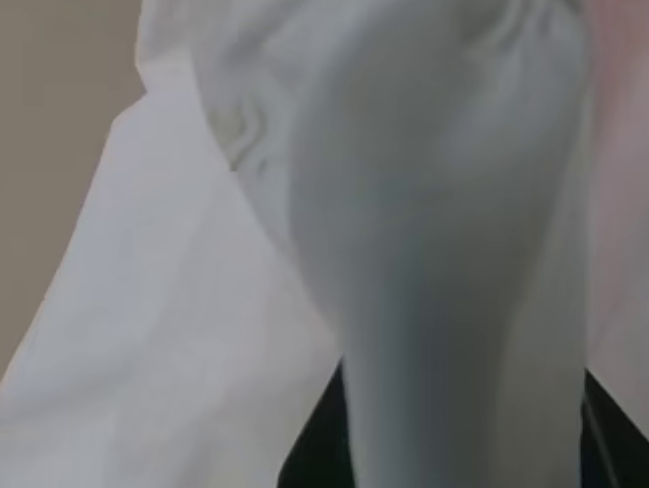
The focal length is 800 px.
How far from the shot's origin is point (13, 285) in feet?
0.793

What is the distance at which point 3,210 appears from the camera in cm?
25.4

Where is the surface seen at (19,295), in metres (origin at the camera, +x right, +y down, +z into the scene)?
(-0.090, 0.015, 0.239)

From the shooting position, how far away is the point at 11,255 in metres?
0.247

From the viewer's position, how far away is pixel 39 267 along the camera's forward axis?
0.239m

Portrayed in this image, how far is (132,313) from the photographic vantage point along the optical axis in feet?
0.674

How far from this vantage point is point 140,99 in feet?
0.787

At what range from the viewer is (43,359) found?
0.731 ft

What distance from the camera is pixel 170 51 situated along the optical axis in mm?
235

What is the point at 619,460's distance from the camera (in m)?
0.072
